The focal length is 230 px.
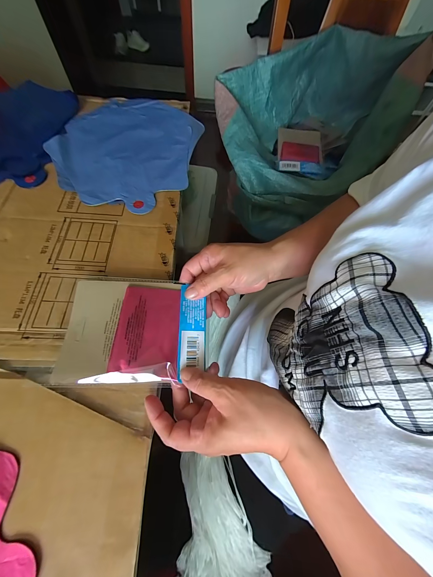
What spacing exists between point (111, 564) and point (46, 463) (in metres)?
0.10

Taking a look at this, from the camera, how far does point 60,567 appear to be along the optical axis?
177mm

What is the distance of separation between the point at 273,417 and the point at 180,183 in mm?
345

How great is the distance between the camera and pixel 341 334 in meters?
0.16

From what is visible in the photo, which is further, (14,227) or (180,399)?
(14,227)

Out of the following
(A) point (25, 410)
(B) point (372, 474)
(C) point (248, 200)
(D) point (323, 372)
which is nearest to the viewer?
(B) point (372, 474)

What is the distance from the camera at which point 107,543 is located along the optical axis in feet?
0.60

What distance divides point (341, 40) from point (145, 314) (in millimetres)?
804

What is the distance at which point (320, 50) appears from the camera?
0.58 metres

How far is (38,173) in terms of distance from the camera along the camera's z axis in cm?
35.5

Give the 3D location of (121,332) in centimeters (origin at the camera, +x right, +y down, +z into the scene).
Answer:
(-10.0, 4.6, 24.0)

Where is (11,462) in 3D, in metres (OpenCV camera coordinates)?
(-0.182, 0.154, 0.202)

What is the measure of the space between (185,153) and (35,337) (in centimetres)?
35.6

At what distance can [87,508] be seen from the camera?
0.19 meters

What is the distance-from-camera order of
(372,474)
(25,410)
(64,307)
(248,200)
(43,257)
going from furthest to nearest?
1. (248,200)
2. (43,257)
3. (64,307)
4. (25,410)
5. (372,474)

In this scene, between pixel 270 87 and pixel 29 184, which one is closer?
pixel 29 184

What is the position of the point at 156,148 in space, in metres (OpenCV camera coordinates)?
(-0.107, -0.247, 0.403)

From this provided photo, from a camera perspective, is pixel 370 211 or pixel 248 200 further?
pixel 248 200

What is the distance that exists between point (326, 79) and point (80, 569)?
99.6 cm

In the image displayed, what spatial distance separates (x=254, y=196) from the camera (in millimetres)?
546

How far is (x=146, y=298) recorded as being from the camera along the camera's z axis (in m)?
0.26

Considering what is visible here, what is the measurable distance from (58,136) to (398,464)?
22.66 inches

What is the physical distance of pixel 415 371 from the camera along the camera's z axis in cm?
12.2
